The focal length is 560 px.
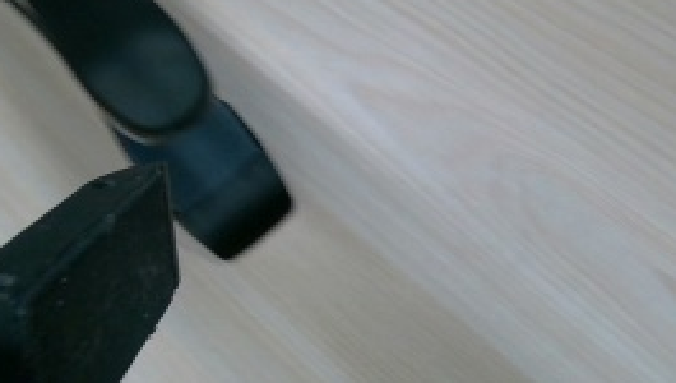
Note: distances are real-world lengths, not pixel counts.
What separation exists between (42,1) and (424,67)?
16.2 cm

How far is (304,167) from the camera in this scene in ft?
0.825

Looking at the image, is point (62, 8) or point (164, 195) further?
point (62, 8)

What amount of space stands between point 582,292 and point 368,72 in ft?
0.452

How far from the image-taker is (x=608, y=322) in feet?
0.716

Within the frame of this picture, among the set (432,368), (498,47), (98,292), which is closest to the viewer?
(98,292)

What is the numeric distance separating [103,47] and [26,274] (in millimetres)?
112

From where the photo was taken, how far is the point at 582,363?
0.214 meters

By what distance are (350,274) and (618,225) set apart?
0.117 meters

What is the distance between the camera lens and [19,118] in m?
0.270

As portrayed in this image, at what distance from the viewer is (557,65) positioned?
26.1 centimetres

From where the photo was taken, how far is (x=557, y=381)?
0.212 meters

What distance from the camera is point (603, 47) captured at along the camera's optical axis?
0.866 feet

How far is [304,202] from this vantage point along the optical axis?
9.64 inches

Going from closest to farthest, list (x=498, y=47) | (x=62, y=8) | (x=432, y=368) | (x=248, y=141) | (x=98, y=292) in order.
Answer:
(x=98, y=292), (x=62, y=8), (x=432, y=368), (x=248, y=141), (x=498, y=47)

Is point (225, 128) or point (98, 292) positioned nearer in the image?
point (98, 292)

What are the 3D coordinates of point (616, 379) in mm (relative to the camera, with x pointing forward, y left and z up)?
(211, -108, -72)

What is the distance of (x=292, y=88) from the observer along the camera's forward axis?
266mm

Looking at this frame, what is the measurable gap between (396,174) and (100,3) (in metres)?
0.135

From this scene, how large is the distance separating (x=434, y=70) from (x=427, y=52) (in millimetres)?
11

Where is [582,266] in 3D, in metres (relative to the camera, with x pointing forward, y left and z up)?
(0.226, -0.102, -0.031)

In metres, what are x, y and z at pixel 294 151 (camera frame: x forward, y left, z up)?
(0.254, 0.019, 0.018)

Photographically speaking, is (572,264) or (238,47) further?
(238,47)
